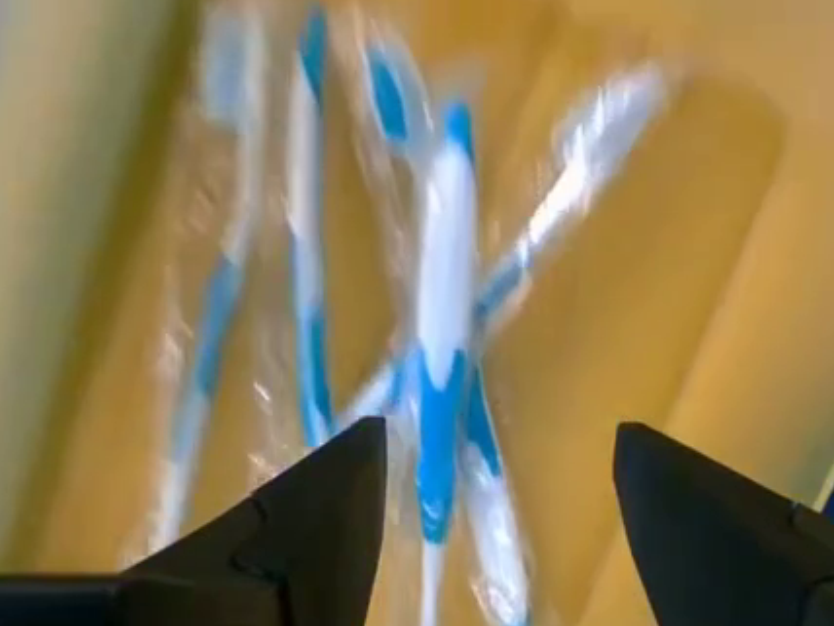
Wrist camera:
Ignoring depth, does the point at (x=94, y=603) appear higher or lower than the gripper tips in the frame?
Lower

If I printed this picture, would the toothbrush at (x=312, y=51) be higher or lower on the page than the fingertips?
Higher

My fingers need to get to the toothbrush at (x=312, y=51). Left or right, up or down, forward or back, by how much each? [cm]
4.6 cm to the left, 7.3 cm up, 8.4 cm forward

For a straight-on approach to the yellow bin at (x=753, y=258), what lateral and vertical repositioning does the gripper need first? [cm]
8.0 cm to the right, 1.7 cm up

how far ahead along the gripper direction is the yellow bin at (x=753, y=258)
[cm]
About 8.8 cm

